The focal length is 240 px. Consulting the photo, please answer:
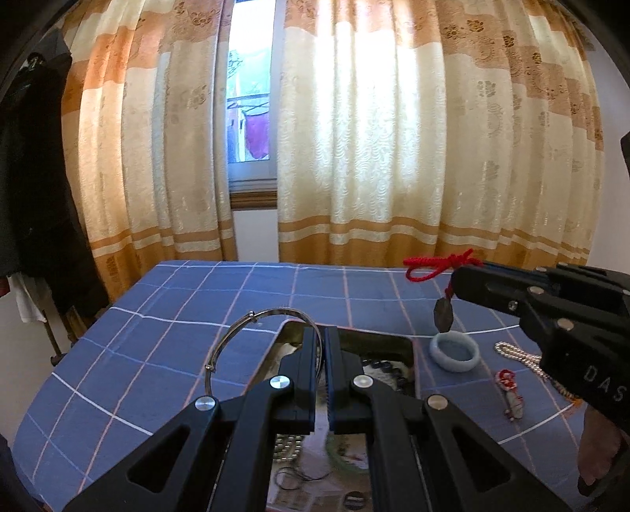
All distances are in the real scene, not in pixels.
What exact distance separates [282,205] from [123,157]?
2.113 feet

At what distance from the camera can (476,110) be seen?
0.571 meters

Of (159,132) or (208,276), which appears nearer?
(208,276)

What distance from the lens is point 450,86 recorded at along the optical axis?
1.783 feet

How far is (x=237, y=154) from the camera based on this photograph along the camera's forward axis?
865 mm

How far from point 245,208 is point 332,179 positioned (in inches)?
13.43

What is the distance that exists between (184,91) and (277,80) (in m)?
0.357

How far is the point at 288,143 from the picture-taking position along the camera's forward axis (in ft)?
2.092

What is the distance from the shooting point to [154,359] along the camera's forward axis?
24.8 centimetres

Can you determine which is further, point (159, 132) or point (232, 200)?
point (232, 200)

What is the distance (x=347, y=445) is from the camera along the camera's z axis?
177 mm

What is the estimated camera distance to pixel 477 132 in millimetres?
610

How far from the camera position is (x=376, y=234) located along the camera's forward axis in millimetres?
769

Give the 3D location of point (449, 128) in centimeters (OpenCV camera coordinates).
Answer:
(44.7, -48.5, 62.4)

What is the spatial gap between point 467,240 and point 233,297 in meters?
0.820

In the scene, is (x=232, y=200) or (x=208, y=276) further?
(x=232, y=200)

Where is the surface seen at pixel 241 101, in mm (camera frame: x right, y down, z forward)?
(-308, -692, 768)

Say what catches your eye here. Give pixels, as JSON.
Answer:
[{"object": "small red-and-white charm", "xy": [510, 393]}, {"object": "pale blue bangle", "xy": [453, 353]}, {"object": "pearl strand", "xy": [515, 355]}, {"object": "dark pendant", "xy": [442, 315]}, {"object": "red cord", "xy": [433, 266]}, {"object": "thin silver bangle", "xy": [236, 334]}]
